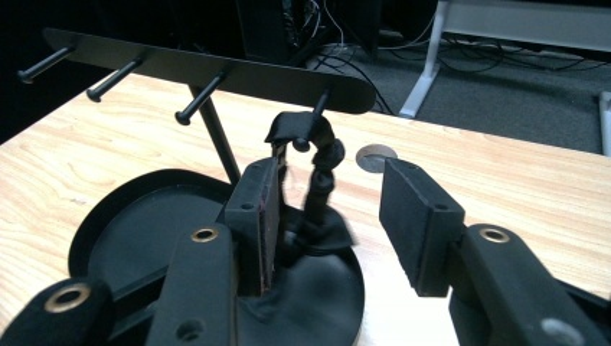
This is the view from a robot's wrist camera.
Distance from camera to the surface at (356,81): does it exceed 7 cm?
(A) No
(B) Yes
(B)
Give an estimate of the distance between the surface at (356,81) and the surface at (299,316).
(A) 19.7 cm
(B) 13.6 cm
(A)
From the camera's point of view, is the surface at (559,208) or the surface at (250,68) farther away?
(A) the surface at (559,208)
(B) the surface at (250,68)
(A)
